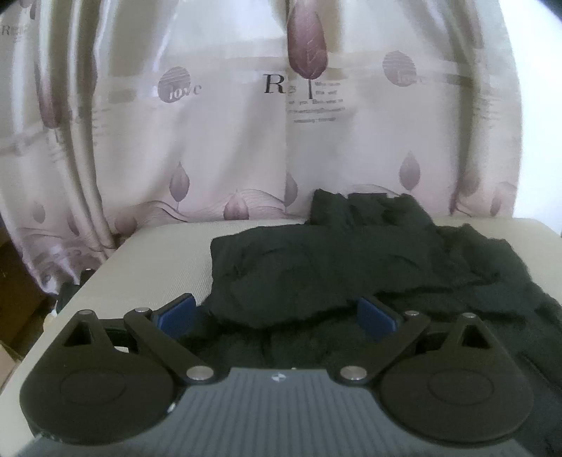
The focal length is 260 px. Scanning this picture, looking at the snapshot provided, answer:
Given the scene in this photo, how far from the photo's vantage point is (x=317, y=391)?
55 mm

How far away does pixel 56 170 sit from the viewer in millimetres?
452

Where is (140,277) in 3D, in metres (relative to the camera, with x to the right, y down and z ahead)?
(-0.236, 0.074, 0.407)

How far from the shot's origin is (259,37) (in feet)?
1.320

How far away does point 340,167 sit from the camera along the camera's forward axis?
511mm

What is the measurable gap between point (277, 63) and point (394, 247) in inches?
15.60

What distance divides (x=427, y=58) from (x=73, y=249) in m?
1.114

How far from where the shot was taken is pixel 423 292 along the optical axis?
26.9 cm

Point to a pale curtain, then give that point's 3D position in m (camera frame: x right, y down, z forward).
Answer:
[246,123], at (-0.061, -0.224, 0.491)

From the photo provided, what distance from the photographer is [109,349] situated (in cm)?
6.1

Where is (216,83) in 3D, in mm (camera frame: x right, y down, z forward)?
(-120, -304, 453)

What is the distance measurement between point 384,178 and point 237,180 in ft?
1.045

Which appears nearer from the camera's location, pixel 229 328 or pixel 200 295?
pixel 229 328

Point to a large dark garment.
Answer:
(351,267)

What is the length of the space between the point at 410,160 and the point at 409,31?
0.293 meters

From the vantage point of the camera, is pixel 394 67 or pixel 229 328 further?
pixel 394 67

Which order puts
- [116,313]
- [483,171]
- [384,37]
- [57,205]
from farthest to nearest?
[57,205] → [483,171] → [384,37] → [116,313]

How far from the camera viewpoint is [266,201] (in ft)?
1.850

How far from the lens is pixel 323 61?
1.209ft
